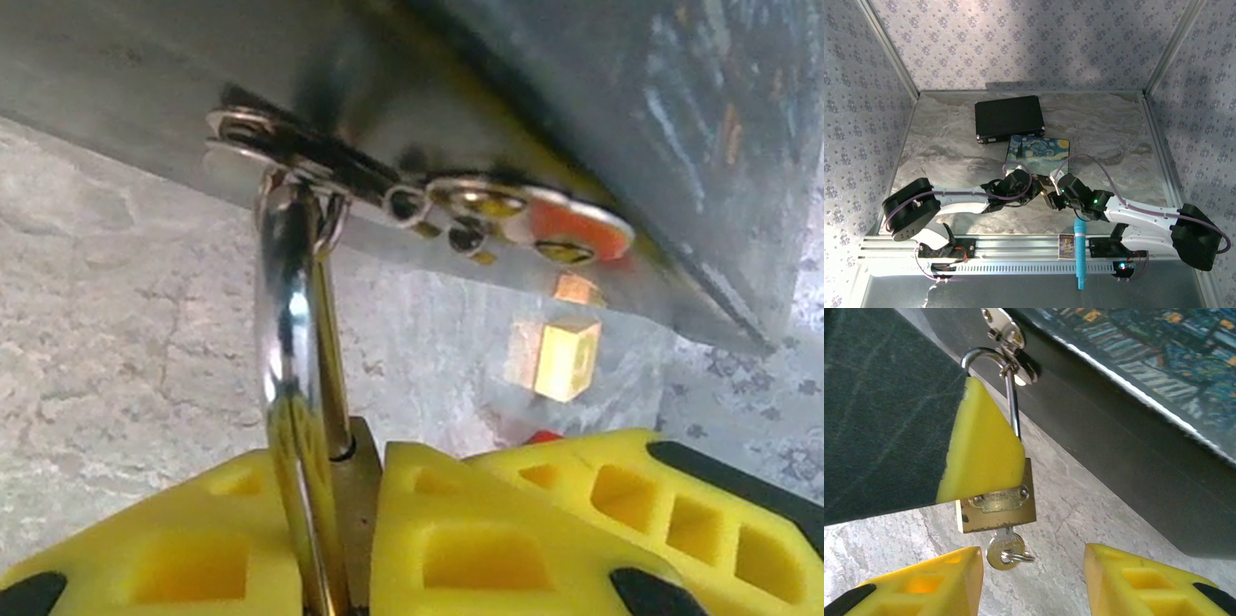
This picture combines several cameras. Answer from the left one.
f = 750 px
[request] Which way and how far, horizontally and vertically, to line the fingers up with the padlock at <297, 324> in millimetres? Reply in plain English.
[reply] Aligning the claw with the padlock at <297, 324> in the end effector's frame takes 3 mm to the left and 34 mm up.
